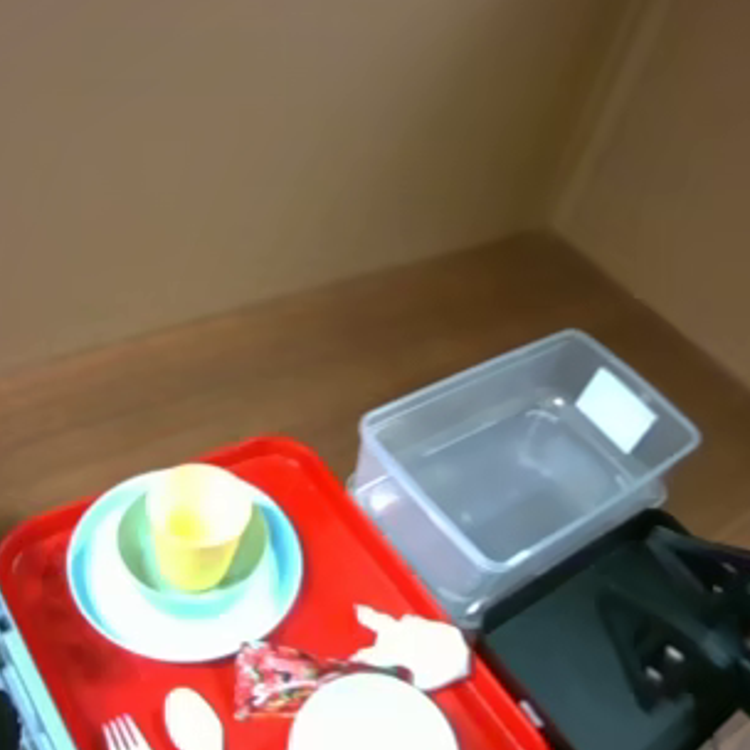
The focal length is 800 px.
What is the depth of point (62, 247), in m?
0.709
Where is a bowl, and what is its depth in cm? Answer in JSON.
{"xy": [373, 724], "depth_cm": 59.5}
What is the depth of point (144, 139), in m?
0.684
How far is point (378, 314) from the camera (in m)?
0.962
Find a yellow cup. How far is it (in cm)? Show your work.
Location: (203, 499)
Endpoints: (166, 581), (216, 468)
Size in the image = √((216 − 166)² + (581 − 468)²) = 124 px
Physical size ≈ 9.2 cm
Distance = focal length × physical size / size in the image = 800 × 9.2 / 124 = 59.4 cm
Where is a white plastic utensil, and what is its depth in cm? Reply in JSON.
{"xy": [191, 719], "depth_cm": 57.8}
